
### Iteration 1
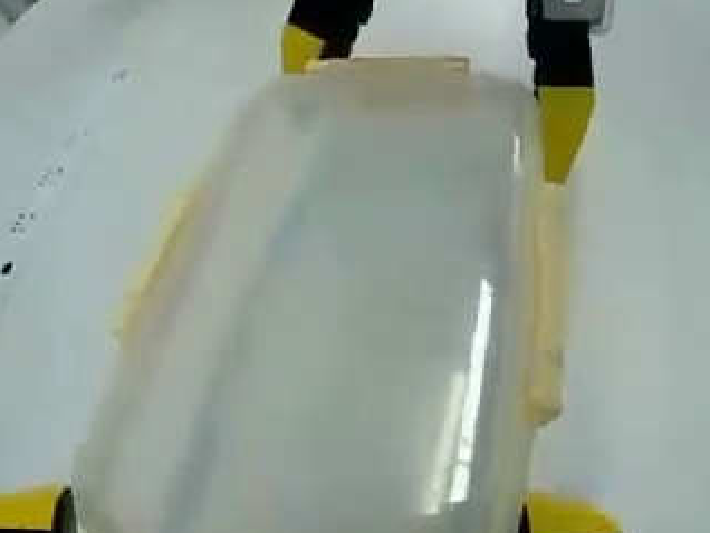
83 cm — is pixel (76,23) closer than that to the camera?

Yep.


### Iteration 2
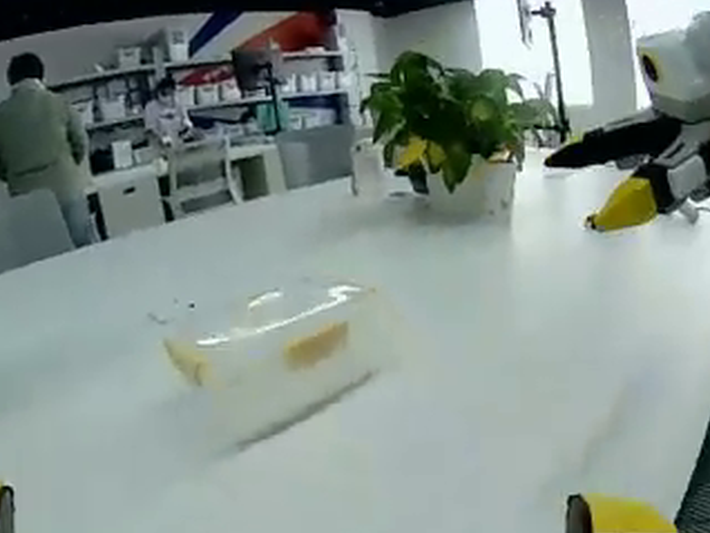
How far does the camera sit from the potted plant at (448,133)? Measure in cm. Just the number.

84.4

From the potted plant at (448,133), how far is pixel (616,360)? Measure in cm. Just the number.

55.7

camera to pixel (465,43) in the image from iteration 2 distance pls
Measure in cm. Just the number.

667.0

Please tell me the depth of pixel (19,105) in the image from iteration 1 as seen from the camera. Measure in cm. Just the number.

41.6

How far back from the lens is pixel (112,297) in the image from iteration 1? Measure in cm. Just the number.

22.7

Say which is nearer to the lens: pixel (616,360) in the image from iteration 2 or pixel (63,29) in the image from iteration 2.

pixel (616,360) in the image from iteration 2

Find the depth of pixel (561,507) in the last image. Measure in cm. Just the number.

25.6

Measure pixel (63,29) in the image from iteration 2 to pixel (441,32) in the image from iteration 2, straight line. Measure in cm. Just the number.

553.1

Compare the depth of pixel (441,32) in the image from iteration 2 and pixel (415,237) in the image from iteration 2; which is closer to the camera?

pixel (415,237) in the image from iteration 2

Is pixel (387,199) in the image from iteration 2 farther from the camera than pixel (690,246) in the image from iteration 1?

Yep.

